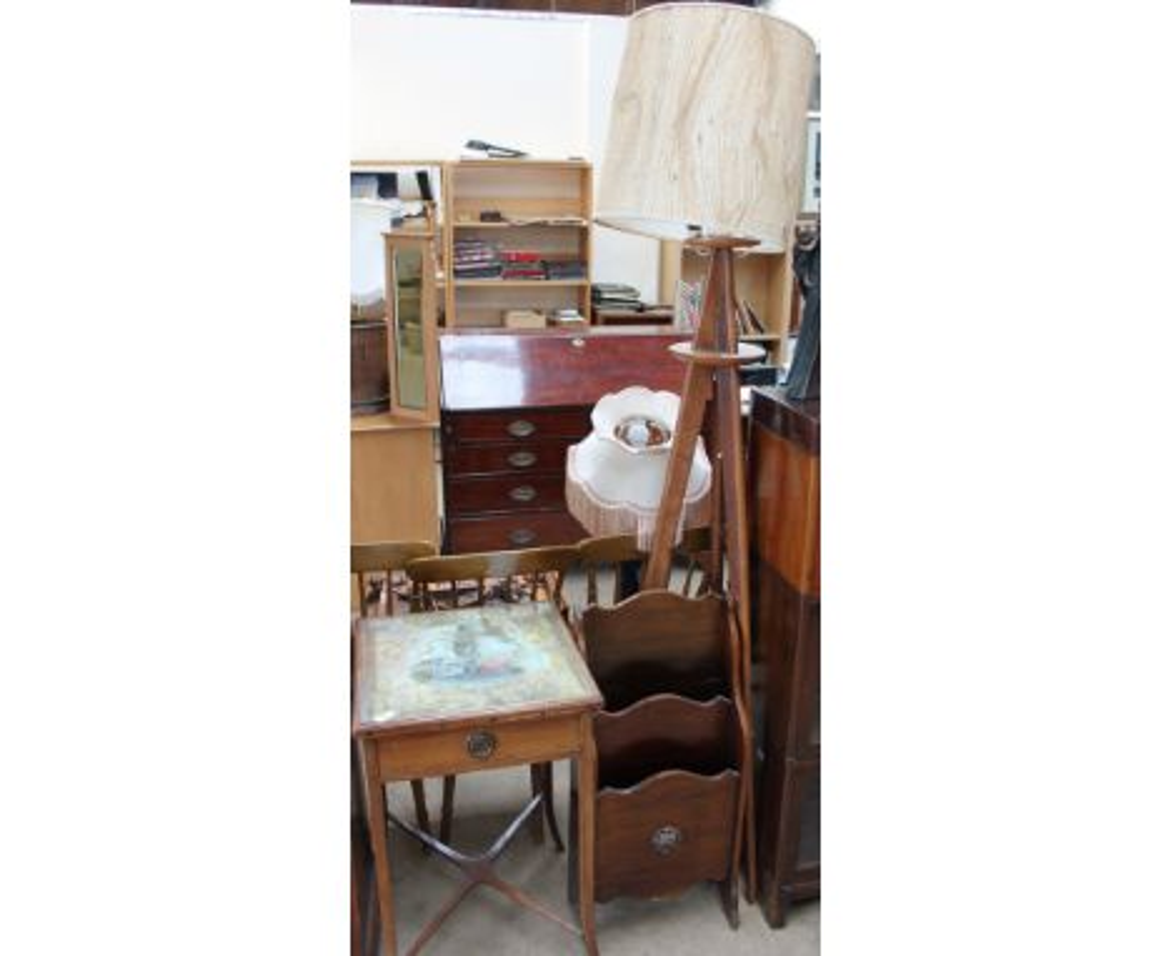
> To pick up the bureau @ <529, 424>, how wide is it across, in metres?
0.90 meters, roughly.
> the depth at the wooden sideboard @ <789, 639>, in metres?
The camera is 2.77 meters from the wooden sideboard @ <789, 639>.
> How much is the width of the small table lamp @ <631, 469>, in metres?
Maybe 0.35 meters.
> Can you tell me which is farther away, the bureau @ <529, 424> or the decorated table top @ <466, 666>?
That's the bureau.
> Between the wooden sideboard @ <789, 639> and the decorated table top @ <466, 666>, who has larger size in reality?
The wooden sideboard is larger.
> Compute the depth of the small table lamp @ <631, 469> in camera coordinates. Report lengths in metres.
Looks like 2.99 meters.
